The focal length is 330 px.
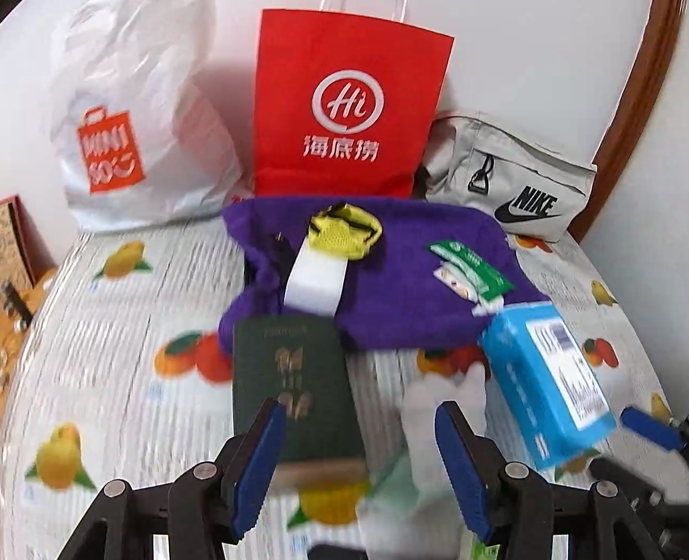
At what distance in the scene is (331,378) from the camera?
0.203 metres

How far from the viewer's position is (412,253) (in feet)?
1.326

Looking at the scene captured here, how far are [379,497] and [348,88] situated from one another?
1.342 ft

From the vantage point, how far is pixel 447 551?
170 mm

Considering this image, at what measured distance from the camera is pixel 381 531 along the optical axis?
18.0 centimetres

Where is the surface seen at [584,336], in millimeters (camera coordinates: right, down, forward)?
(336, 67, 360)

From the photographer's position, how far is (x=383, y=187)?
1.465 ft

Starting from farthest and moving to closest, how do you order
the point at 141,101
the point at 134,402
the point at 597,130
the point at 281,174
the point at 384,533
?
1. the point at 597,130
2. the point at 281,174
3. the point at 141,101
4. the point at 134,402
5. the point at 384,533

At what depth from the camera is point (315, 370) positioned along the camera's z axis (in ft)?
0.670

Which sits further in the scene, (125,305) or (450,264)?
(450,264)

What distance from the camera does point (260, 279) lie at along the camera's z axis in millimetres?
304

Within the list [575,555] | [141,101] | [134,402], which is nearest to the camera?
[575,555]

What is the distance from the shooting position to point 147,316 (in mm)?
282

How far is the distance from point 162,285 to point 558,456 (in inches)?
16.51

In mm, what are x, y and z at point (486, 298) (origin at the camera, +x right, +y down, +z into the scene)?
(160, 17, 341)

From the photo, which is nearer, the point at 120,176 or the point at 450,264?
the point at 120,176

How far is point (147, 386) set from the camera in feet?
0.761

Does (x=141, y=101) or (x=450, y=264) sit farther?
(x=450, y=264)

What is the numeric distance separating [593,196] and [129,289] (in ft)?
2.959

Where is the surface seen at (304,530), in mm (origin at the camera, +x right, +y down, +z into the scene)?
(-30, 171, 175)

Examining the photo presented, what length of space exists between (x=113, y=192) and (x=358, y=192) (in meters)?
0.322

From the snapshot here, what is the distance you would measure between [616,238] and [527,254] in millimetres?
341

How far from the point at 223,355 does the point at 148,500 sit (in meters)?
0.216
